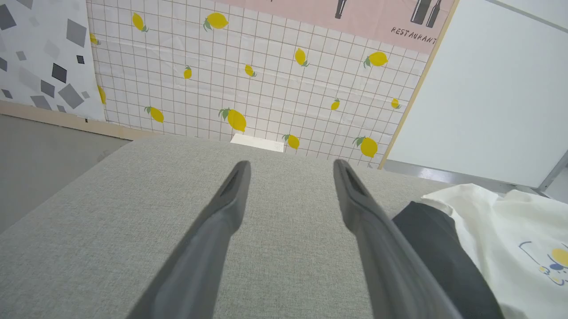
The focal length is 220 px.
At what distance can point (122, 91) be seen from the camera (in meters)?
0.899

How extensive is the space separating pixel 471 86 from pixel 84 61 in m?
1.704

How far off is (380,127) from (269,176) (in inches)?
28.98

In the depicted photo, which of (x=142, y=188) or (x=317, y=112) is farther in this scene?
(x=317, y=112)

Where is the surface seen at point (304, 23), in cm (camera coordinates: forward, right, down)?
(76.4, 7.8, -45.1)

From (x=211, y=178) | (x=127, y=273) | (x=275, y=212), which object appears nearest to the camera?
(x=127, y=273)

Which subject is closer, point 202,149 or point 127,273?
point 127,273

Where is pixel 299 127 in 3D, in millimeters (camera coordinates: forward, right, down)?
(948, 75, -104)

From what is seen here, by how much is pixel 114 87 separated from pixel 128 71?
10.3 cm

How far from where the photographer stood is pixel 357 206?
0.098m

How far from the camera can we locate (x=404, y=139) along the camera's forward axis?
1156 millimetres

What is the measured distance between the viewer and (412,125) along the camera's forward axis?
111.4cm

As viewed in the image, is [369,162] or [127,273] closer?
[127,273]

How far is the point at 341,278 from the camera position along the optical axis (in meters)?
0.220

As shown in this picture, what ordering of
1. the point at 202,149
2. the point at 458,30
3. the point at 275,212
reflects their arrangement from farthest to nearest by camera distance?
the point at 458,30, the point at 202,149, the point at 275,212

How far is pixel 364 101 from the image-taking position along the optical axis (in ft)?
2.897

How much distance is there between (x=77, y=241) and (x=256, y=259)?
0.181 meters

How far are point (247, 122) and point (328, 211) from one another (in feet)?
2.330

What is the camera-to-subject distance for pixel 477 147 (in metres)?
1.161

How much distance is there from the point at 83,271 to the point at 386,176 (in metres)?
0.466

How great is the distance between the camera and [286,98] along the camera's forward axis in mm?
889

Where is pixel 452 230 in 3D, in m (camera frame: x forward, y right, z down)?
(0.272, 0.219, 0.102)

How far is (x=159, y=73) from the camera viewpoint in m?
0.861
